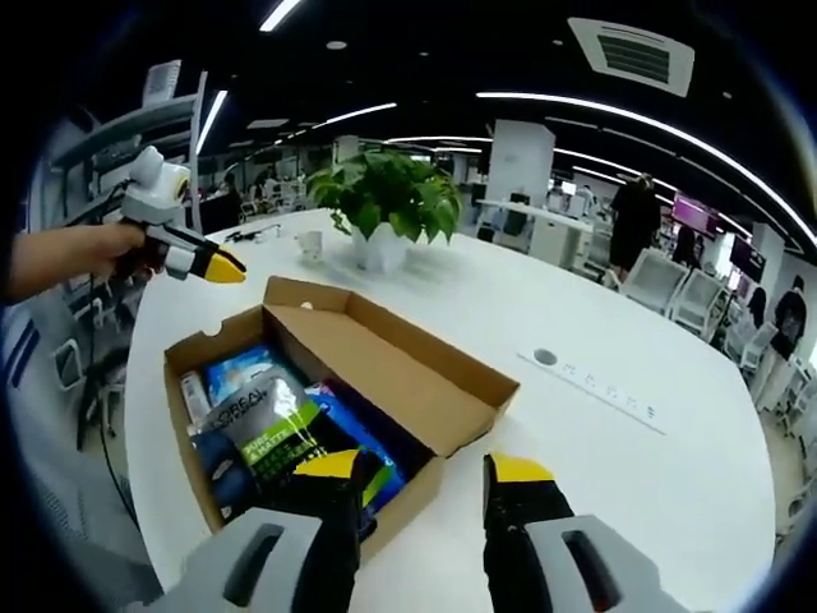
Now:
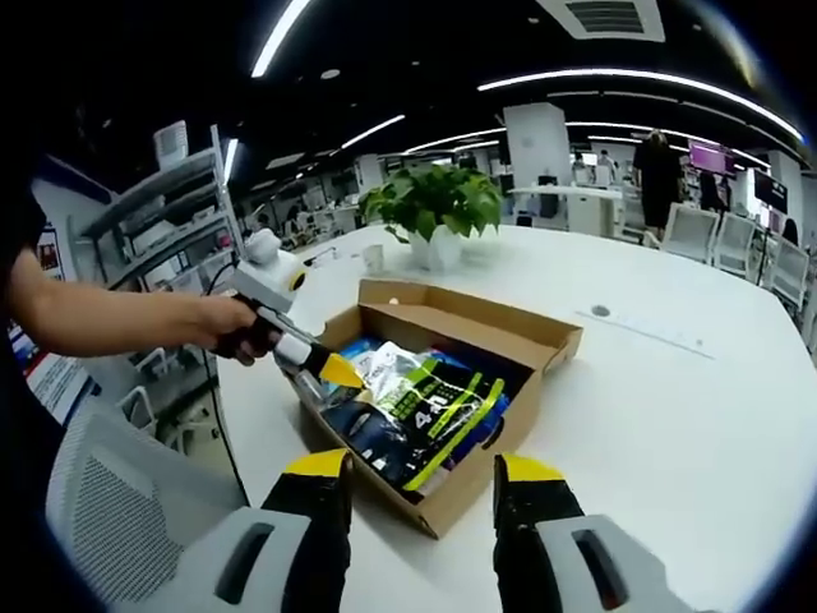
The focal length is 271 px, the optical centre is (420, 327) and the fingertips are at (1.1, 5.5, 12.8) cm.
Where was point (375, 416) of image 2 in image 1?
[238, 467]
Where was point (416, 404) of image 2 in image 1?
[282, 465]
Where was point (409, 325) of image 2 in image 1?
[304, 347]
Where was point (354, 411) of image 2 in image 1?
[219, 450]
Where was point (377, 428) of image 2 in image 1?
[238, 482]
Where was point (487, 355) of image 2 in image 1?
[382, 417]
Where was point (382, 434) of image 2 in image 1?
[242, 493]
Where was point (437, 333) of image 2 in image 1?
[329, 369]
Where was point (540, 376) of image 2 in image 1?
[444, 459]
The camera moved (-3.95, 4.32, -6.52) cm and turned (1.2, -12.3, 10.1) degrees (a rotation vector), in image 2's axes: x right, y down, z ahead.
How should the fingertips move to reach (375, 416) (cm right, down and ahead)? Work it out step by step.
In image 1: (238, 467)
Lens distortion: too large to triangulate
Depth ~ 23.0 cm
Right of the camera ~ -4.0 cm
Down from the camera ~ 8.0 cm
Offset = (right, down, depth) - fingertips = (-4.0, 8.0, 23.0) - (1.1, 5.5, 12.8) = (-5.1, 2.5, 10.2) cm
Between the fingers? no
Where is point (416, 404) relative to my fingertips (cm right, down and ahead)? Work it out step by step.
In image 1: (282, 465)
Lens distortion: too large to triangulate
Depth ~ 22.9 cm
Right of the camera ~ -0.4 cm
Down from the camera ~ 6.7 cm
Offset = (right, down, depth) - fingertips = (-0.4, 6.7, 22.9) - (1.1, 5.5, 12.8) = (-1.5, 1.2, 10.1) cm
Between the fingers? no
